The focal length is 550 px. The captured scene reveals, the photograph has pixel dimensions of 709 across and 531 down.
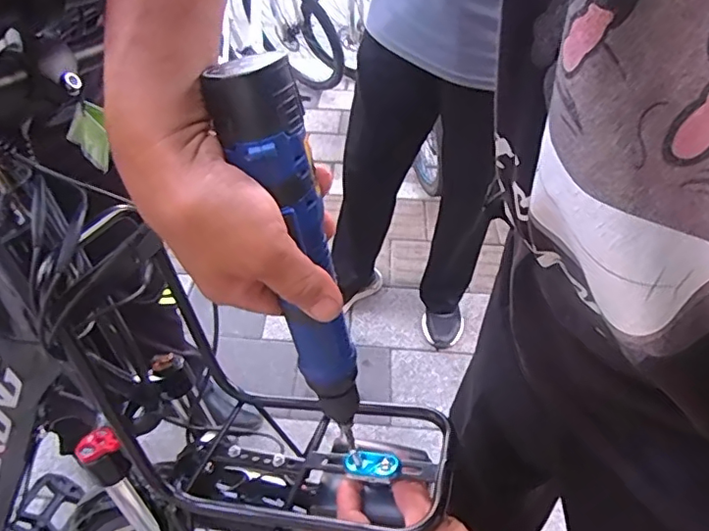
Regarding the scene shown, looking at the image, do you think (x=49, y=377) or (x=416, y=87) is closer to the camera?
(x=49, y=377)

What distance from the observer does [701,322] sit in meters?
0.27

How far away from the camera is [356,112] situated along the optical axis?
3.957ft

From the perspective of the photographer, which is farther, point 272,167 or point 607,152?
point 272,167

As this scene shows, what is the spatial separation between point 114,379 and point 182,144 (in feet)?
0.79

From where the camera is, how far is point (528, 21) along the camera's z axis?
0.27 m

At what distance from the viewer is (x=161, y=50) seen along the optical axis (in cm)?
26.8

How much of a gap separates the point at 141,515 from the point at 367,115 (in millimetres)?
913

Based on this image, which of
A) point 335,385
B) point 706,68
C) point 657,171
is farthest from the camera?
point 335,385

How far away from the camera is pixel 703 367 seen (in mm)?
290

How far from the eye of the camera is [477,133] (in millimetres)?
1272

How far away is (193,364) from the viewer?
0.57 metres

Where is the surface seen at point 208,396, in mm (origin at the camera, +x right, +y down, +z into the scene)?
(-158, 141, 587)

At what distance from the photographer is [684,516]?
0.39 meters

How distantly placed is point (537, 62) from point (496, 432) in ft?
2.38

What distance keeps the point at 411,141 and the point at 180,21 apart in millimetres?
1043

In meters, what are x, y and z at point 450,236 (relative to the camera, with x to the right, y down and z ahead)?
(0.235, -0.071, 1.364)

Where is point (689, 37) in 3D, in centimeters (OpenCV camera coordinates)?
(12.1, -8.2, 20.3)

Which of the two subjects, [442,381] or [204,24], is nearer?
[204,24]

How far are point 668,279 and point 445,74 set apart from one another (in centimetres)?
87.6

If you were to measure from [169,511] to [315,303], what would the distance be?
1.150ft

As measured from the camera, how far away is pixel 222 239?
0.917 ft

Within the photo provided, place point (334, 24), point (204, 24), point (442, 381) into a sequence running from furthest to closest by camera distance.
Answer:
point (334, 24) > point (442, 381) > point (204, 24)
